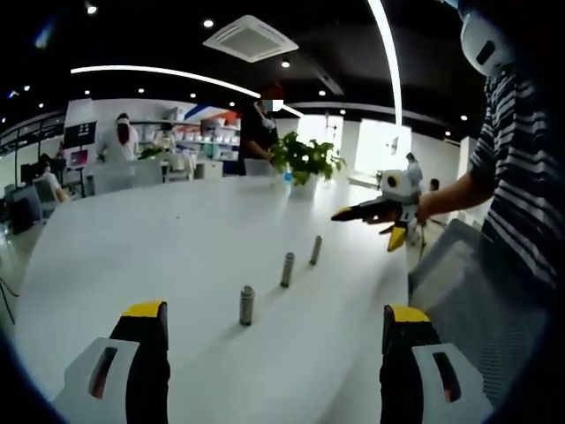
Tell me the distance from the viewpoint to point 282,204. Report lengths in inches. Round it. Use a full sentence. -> The estimated depth of point 282,204 from the camera is 30 in.
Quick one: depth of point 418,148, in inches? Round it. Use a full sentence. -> From the viewpoint of this photo, point 418,148 is 141 in away.
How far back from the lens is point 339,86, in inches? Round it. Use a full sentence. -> The z-distance from the camera to point 339,86 is 134 in.
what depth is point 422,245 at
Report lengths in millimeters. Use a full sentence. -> From the viewpoint of this photo, point 422,245 is 2406 mm away.
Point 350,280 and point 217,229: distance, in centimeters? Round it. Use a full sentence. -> distance from point 350,280 to point 217,229 is roughly 33 cm
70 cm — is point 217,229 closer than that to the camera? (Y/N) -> Y
